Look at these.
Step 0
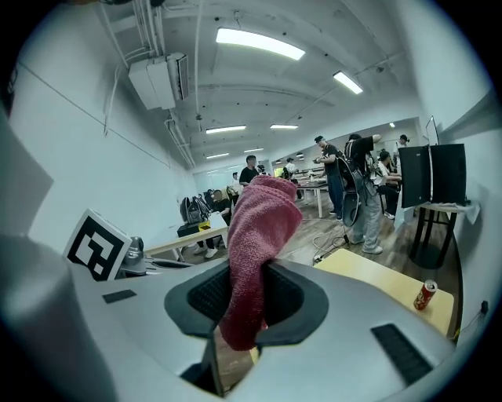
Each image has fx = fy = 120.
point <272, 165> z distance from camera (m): 5.98
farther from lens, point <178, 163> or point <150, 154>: point <178, 163>
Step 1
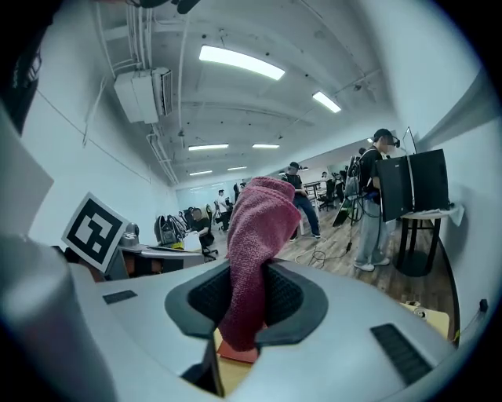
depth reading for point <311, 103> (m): 2.67
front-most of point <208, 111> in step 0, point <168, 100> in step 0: point <168, 100> in step 0
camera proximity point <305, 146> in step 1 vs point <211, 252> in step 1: point <211, 252> in step 1
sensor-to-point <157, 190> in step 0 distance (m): 2.02
